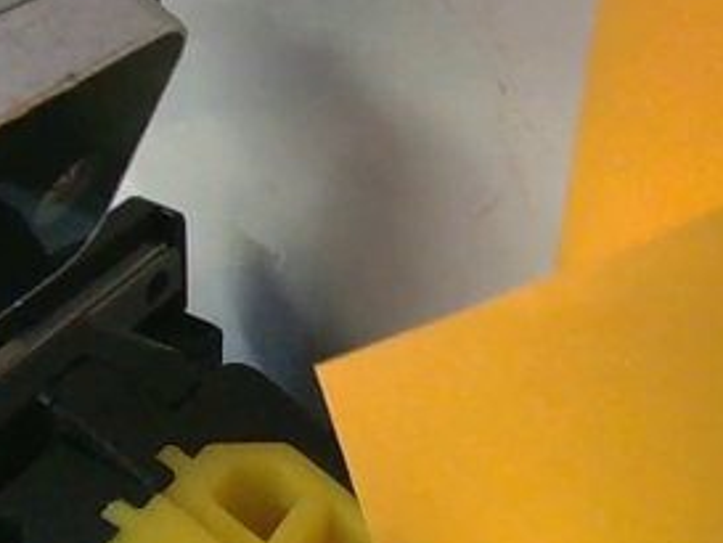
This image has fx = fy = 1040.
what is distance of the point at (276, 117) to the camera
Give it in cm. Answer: ~17.2 cm
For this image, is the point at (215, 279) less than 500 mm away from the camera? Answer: Yes
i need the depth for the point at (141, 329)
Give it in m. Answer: ~0.173 m
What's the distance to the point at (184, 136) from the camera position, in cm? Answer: ~21.2 cm
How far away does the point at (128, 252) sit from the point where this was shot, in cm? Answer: ~16.8 cm
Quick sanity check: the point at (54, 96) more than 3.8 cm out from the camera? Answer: Yes
